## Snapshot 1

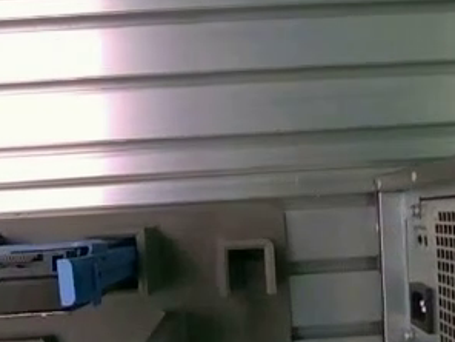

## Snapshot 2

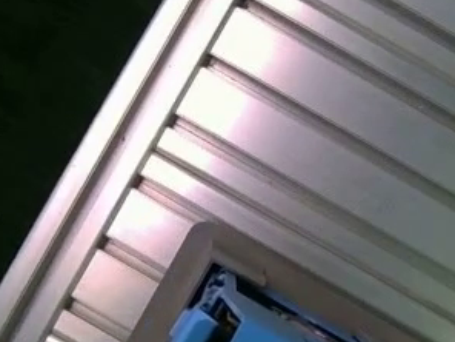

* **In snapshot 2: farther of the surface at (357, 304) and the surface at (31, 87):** the surface at (31, 87)
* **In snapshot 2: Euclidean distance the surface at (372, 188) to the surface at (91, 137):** 0.161 m
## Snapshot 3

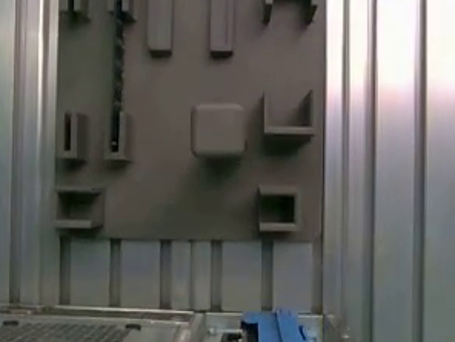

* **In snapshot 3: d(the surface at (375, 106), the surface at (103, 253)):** 0.242 m
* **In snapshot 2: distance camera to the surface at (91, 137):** 0.345 m
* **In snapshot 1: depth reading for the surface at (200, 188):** 0.372 m
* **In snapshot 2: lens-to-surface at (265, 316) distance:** 0.214 m
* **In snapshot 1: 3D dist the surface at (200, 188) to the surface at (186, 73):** 0.071 m
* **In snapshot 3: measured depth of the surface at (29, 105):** 0.485 m
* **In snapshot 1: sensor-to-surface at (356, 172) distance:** 0.372 m
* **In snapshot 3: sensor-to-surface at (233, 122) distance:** 0.335 m
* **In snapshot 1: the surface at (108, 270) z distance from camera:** 0.259 m
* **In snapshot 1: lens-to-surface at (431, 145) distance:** 0.374 m
